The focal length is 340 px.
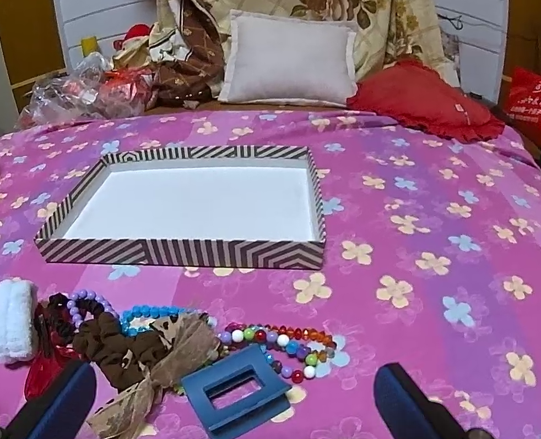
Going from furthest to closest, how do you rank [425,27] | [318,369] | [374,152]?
[425,27], [374,152], [318,369]

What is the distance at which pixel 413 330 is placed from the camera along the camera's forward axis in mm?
271

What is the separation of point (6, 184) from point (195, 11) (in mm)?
755

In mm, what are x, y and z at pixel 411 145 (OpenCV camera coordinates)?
(285, -155, 629)

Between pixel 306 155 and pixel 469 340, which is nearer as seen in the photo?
pixel 469 340

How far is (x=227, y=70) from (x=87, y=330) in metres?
0.93

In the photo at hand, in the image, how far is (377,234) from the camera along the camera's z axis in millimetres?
387

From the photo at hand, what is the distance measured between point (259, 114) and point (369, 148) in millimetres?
262

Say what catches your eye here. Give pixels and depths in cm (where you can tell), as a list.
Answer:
- white fluffy band (12,322)
- striped box lid (182,255): 32.6 cm
- leopard ribbon bow (160,376): 20.2 cm

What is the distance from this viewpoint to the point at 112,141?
0.66 metres

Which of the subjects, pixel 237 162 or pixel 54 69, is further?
pixel 54 69

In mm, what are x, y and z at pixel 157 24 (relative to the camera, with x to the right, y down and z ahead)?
(-362, -692, 981)

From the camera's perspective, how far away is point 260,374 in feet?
0.71

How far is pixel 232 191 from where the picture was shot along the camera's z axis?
17.93 inches

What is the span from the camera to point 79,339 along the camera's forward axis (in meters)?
0.23

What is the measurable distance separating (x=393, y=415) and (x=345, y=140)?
59.3 centimetres

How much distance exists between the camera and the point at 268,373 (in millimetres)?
216

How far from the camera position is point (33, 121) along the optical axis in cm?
86.3
